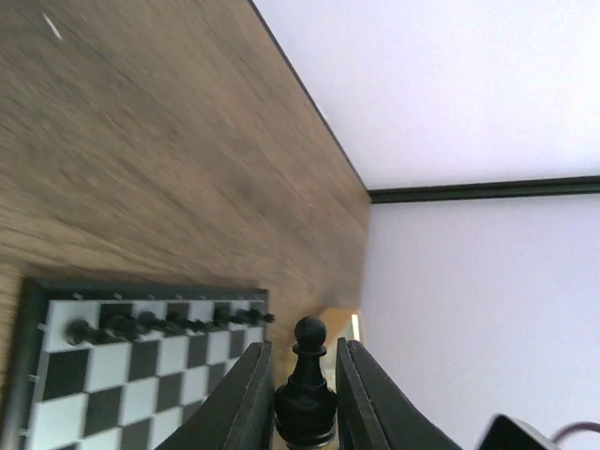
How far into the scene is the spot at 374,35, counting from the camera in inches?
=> Approximately 21.0 in
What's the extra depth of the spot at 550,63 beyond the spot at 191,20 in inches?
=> Approximately 5.6 in
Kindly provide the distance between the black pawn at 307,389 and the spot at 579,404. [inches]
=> Approximately 31.0 in
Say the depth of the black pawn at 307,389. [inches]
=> Approximately 3.6 in
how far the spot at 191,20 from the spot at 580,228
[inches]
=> Approximately 32.1 in
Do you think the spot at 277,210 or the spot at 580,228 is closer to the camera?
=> The spot at 277,210
